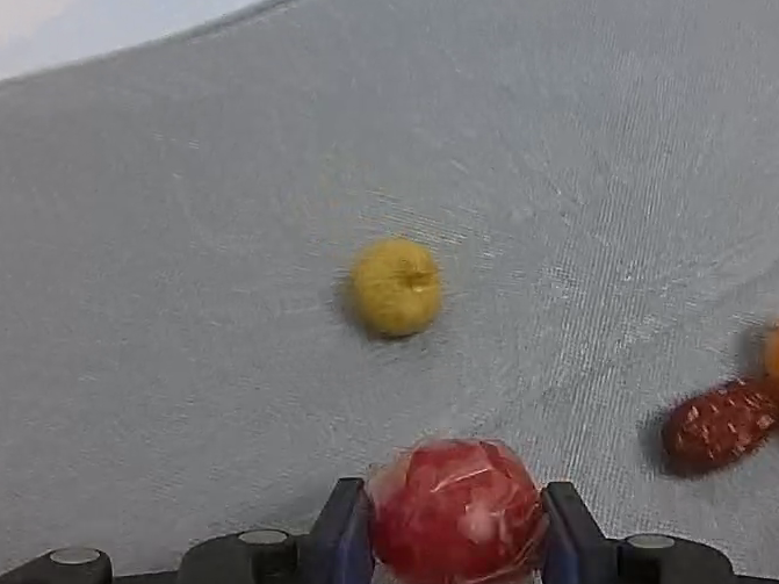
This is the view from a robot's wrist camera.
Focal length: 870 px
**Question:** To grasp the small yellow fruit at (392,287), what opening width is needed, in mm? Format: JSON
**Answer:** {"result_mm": 28}

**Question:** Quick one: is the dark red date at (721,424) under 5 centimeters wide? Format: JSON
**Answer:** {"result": true}

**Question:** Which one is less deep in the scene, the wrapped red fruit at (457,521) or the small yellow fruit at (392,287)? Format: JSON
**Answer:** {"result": "wrapped red fruit"}

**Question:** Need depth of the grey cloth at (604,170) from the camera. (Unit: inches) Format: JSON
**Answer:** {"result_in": 11.0}

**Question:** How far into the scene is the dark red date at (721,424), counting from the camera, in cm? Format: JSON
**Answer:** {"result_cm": 21.7}

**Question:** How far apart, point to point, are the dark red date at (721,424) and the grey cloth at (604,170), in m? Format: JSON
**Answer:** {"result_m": 0.100}

